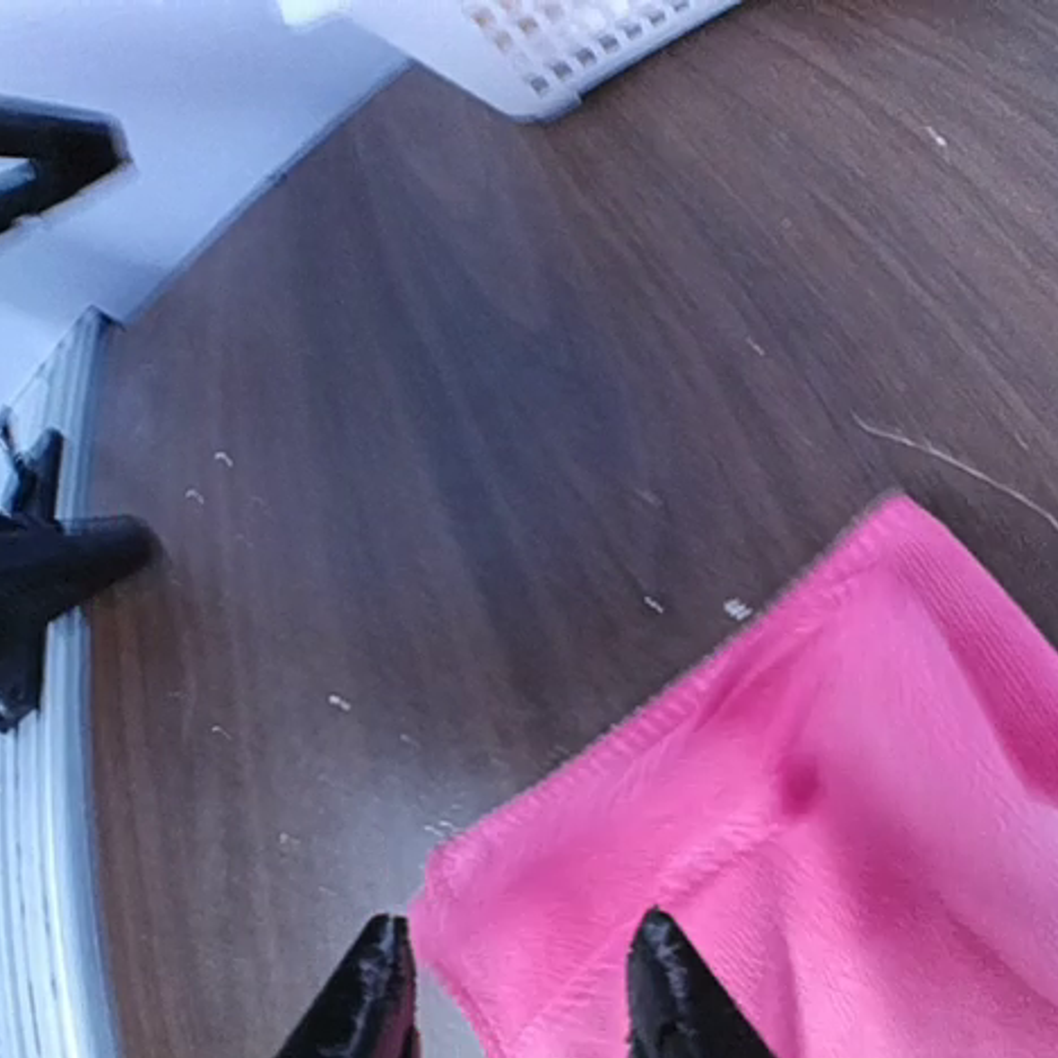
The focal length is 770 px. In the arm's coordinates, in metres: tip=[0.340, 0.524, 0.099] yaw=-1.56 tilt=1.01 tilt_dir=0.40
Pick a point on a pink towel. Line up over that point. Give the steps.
Pink towel: at (916, 853)
Going straight down, the gripper lands at: (703, 923)
Gap right in the image ≈ 0.048 m
Gap up in the image ≈ 0.008 m
Image right, in the arm's axes = (cos(yaw), sin(yaw)) = (cos(-1.56), sin(-1.56)) = (0.011, -1.000)
Image up, in the arm's axes = (-sin(yaw), cos(yaw)) = (1.000, 0.011)
Move = gap right × image right + gap up × image up = 0.048 × (0.011, -1.000) + 0.008 × (1.000, 0.011) = (0.009, -0.048) m
New position = tip + move = (0.340, 0.524) + (0.009, -0.048) = (0.349, 0.476) m
Distance to move = √(0.009² + (-0.048)²) = 0.049 m
Lined up before the move (within 0.02 m)? 0.049 ≥ 0.02, so no
